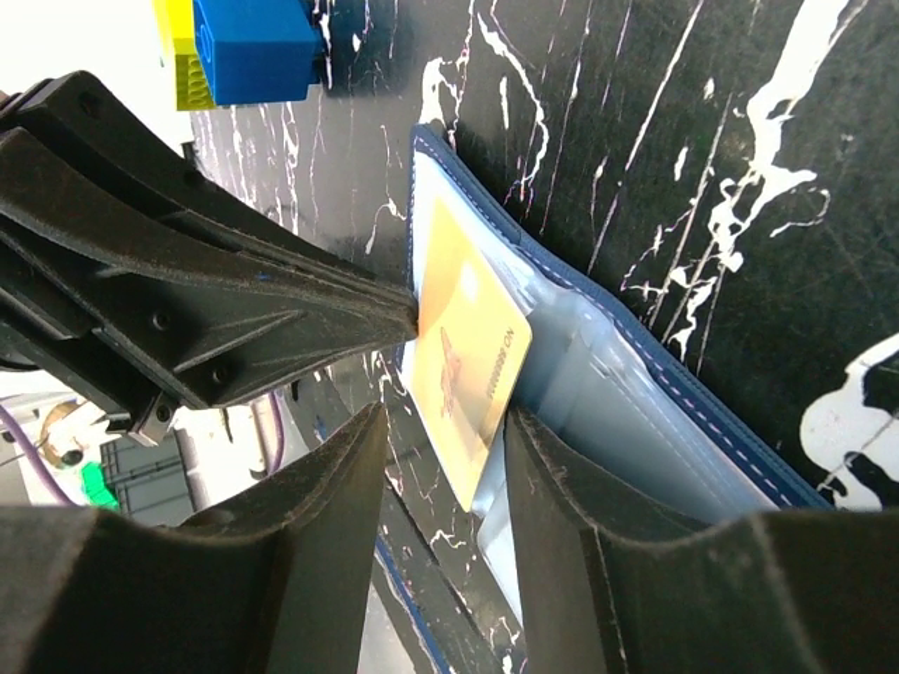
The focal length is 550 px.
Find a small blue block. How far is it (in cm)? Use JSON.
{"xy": [257, 45], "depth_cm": 20.3}
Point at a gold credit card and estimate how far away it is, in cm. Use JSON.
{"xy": [472, 343], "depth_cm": 14.9}
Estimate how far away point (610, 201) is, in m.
0.109
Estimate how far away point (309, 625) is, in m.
0.068
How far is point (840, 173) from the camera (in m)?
0.072
